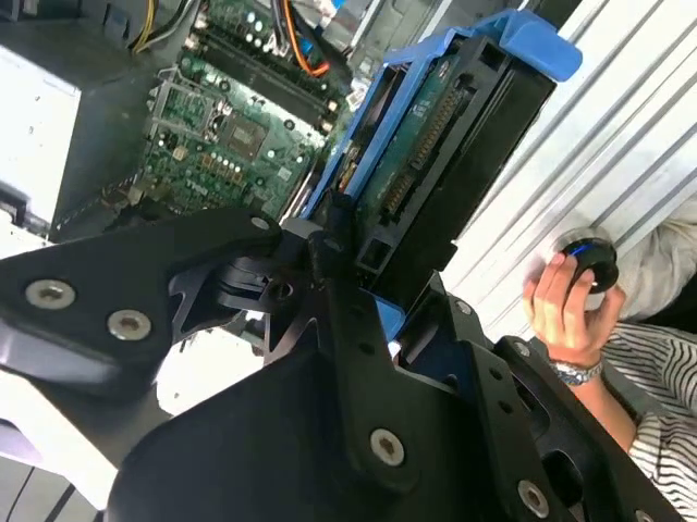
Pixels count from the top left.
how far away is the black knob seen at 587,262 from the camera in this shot I'd estimate 47.0 centimetres.
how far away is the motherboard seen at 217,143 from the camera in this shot I'd estimate 46.7 centimetres.
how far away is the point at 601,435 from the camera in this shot I'd estimate 9.3 centimetres.
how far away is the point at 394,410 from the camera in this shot I'd estimate 7.0 centimetres.
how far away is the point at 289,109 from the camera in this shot I'd estimate 43.6 centimetres.
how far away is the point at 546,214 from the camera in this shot I'd estimate 49.4 centimetres.
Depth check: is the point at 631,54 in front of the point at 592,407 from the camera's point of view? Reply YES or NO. YES
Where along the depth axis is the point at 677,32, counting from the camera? Approximately 39.2 centimetres.
